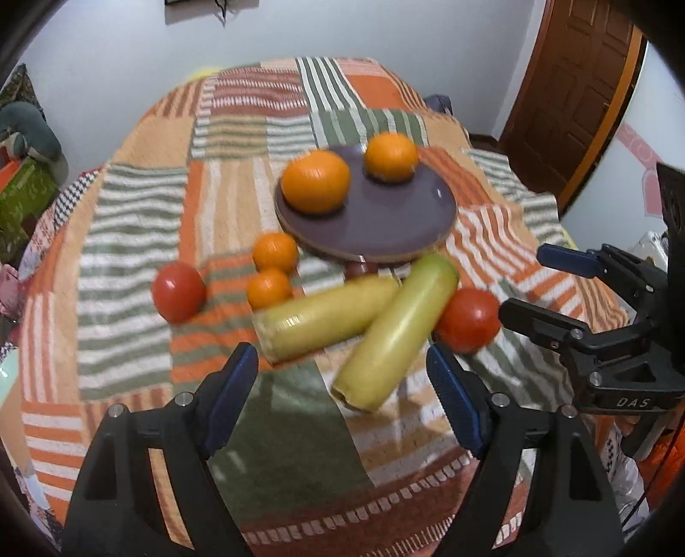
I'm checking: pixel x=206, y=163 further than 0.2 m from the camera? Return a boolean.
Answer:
True
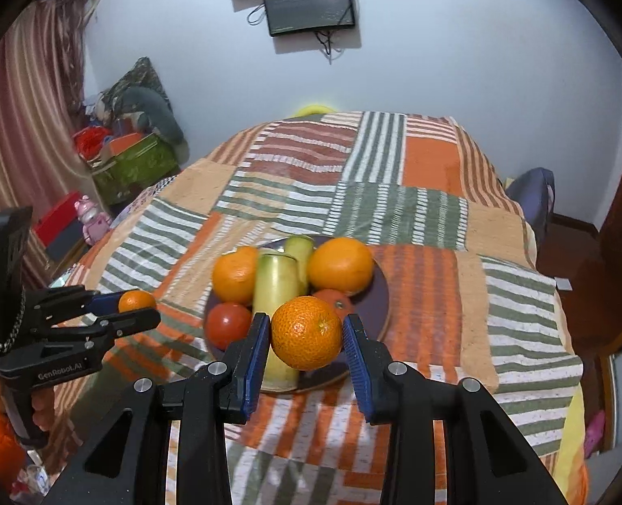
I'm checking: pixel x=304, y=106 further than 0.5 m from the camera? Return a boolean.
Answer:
True
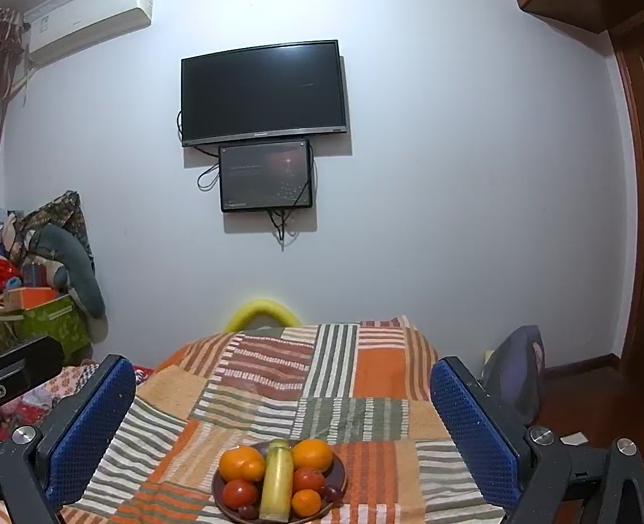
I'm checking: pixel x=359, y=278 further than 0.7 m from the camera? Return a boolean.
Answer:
True
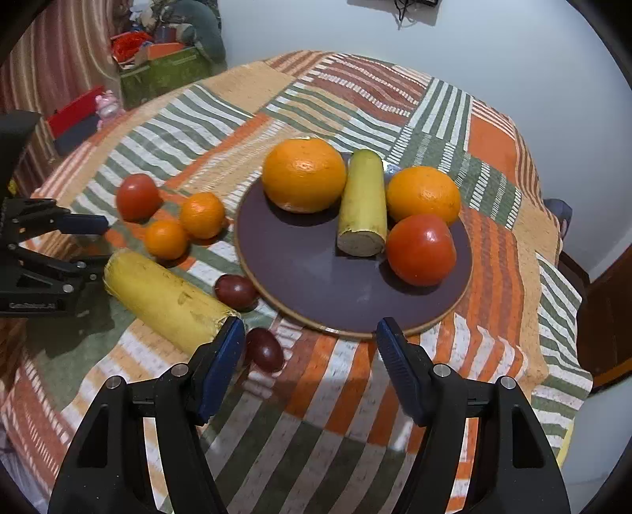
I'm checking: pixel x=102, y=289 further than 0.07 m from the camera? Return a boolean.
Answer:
True
